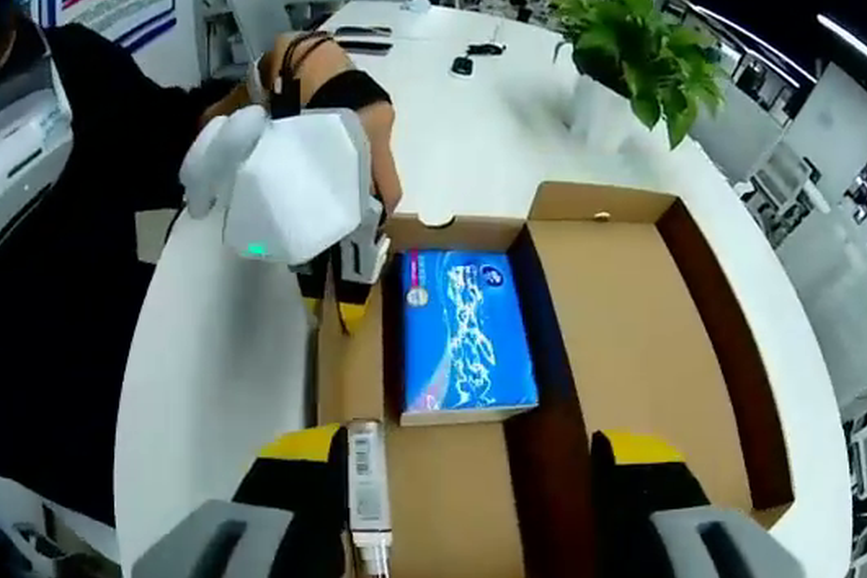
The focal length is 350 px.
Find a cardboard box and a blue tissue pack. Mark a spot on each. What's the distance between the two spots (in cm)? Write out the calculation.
Cardboard box: pixel (644, 346), depth ≈ 22.9 cm
Blue tissue pack: pixel (469, 361), depth ≈ 23.8 cm
Offset across the image ≈ 13.2 cm
Depth offset = 23.8 − 22.9 = 0.9 cm
Distance = √(offset across the image² + depth offset²) = √(13.2² + 0.9²) = 13.2 cm
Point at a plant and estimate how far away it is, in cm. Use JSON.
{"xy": [644, 56], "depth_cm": 40.8}
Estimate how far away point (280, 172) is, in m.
0.13
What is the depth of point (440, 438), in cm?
25.8
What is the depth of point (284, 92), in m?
0.14
